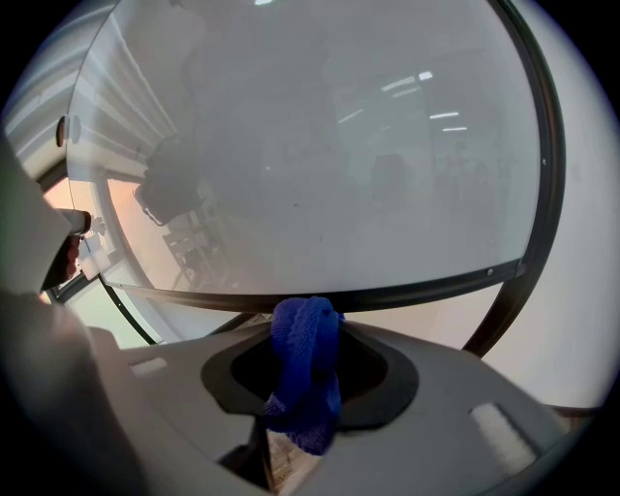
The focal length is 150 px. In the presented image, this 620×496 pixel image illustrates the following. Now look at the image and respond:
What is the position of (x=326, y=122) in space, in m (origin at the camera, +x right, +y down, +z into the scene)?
(0.007, -0.057, 0.056)

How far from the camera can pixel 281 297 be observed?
0.113 meters

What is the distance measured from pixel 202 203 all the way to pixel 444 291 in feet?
0.655

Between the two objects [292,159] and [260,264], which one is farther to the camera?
[260,264]

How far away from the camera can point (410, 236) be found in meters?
0.075

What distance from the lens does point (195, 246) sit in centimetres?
10.1

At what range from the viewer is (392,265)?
0.102 meters

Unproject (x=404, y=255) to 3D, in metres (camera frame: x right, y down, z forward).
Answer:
(0.057, 0.006, 0.081)

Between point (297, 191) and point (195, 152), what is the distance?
2.83 inches

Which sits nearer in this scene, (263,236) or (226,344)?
(226,344)

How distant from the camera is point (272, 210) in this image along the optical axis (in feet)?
0.265

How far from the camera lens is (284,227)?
0.084 meters

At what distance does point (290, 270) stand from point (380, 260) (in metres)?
0.066

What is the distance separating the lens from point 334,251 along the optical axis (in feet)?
0.318

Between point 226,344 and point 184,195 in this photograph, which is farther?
point 184,195

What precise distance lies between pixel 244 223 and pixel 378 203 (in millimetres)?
78

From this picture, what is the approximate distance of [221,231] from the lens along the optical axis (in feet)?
0.301

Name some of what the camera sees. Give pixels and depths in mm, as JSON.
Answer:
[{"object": "crumpled blue cloth", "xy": [307, 369], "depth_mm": 66}]
